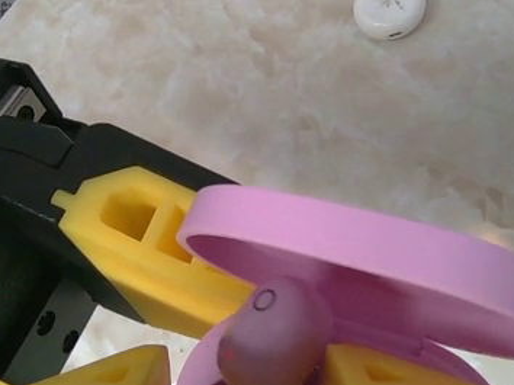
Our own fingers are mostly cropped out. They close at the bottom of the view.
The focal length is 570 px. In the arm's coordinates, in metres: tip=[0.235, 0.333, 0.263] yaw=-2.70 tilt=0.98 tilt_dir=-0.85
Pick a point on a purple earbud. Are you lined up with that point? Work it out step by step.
Purple earbud: at (273, 347)
Spot straight below the gripper: (248, 373)
Gap right in the image ≈ 0.007 m
Gap up in the image ≈ 0.002 m
Image right, in the arm's axes = (cos(yaw), sin(yaw)) = (cos(-2.70), sin(-2.70)) = (-0.904, -0.427)
Image up, in the arm's axes = (-sin(yaw), cos(yaw)) = (0.427, -0.904)
Move = gap right * image right + gap up * image up = 0.007 * (-0.904, -0.427) + 0.002 * (0.427, -0.904) = (-0.005, -0.005) m
New position = tip + move = (0.235, 0.333) + (-0.005, -0.005) = (0.230, 0.328) m
Distance to move = sqrt((-0.005)^2 + (-0.005)^2) = 0.007 m
Lined up (within 0.02 m)? 0.007 < 0.02, so yes
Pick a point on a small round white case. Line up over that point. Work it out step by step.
Small round white case: at (389, 7)
Spot straight below the gripper: (248, 373)
Gap right in the image ≈ 0.014 m
Gap up in the image ≈ 0.258 m
Image right, in the arm's axes = (cos(yaw), sin(yaw)) = (cos(-2.70), sin(-2.70)) = (-0.904, -0.427)
Image up, in the arm's axes = (-sin(yaw), cos(yaw)) = (0.427, -0.904)
Move = gap right * image right + gap up * image up = 0.014 * (-0.904, -0.427) + 0.258 * (0.427, -0.904) = (0.098, -0.239) m
New position = tip + move = (0.235, 0.333) + (0.098, -0.239) = (0.333, 0.094) m
Distance to move = sqrt(0.098^2 + (-0.239)^2) = 0.258 m
Lined up to begin with (within 0.02 m)? 0.258 >= 0.02, so no
